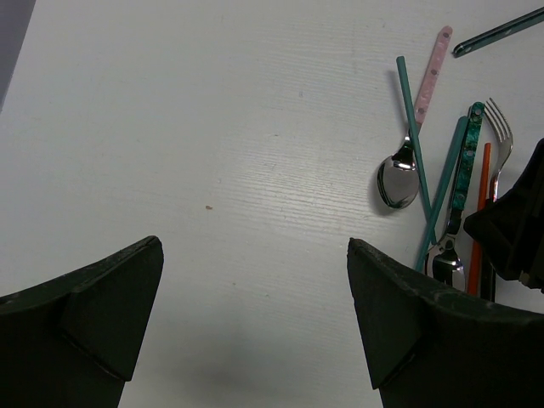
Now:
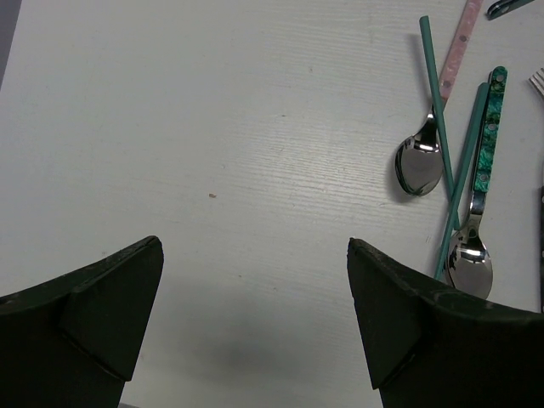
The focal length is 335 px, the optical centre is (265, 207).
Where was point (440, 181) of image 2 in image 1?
[417, 196]
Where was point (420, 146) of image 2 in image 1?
[399, 165]
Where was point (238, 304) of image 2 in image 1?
[232, 311]
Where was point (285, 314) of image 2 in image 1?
[276, 319]
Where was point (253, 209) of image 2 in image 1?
[247, 220]
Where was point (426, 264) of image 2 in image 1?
hidden
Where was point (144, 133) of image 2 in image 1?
[145, 148]
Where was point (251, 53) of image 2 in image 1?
[246, 78]
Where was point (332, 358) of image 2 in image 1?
[321, 361]
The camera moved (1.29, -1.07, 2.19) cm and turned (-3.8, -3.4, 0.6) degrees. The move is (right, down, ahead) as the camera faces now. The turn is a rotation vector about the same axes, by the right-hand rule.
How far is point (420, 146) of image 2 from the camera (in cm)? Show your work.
Same point in image 1: (399, 165)
Lens distortion: small
Corrected for the turn = (399, 165) rotated by (3.8, 3.4, -0.6) degrees = (424, 139)
Disparity in y = 139 − 146 = -7 px, too small to triangulate
Estimated depth ≈ 28.4 cm
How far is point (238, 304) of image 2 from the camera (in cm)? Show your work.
Same point in image 1: (232, 311)
Lens distortion: small
Corrected for the turn = (232, 311) rotated by (3.8, 3.4, -0.6) degrees = (253, 287)
Disparity in y = 287 − 304 = -17 px
Pixels from centre = 287 − 207 = 80 px
Depth = (focal length × move down − pixels from centre × move ahead) ÷ disparity = (335 × (-1.07) − 80 × 2.19) ÷ (-17) = (-358.45 − 175.2) ÷ (-17) = -533.65 ÷ (-17) = 31.4 cm
